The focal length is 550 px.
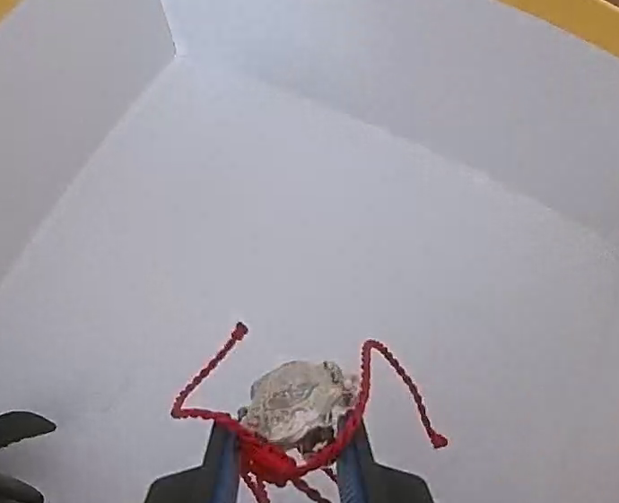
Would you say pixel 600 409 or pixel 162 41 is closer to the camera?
pixel 600 409

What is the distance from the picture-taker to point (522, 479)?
178mm

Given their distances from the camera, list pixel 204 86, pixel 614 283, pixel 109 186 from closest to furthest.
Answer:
pixel 614 283, pixel 109 186, pixel 204 86

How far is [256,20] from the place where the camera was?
21.4 cm

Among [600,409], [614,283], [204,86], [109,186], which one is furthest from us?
[204,86]

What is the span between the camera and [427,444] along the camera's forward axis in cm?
18.5

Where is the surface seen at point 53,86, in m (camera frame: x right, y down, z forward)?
(-0.101, -0.067, 0.195)

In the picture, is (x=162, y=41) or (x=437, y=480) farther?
(x=162, y=41)

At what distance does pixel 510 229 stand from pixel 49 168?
0.195 meters

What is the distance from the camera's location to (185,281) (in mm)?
212

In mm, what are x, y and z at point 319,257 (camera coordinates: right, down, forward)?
(4, 2, 215)

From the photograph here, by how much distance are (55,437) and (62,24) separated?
0.159 m

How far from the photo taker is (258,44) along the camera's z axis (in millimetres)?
226

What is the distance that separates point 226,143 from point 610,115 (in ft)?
0.514

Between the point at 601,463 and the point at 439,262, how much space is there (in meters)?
0.099

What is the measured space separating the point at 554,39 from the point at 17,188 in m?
0.205

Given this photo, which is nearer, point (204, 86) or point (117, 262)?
point (117, 262)

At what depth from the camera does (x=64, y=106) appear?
0.206 metres

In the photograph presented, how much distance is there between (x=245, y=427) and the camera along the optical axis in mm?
113

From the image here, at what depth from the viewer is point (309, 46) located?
213 mm

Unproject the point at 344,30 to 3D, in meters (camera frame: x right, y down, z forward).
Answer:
(0.014, -0.084, 0.195)

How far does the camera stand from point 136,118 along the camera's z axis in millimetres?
246

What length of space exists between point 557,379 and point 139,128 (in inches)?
8.27
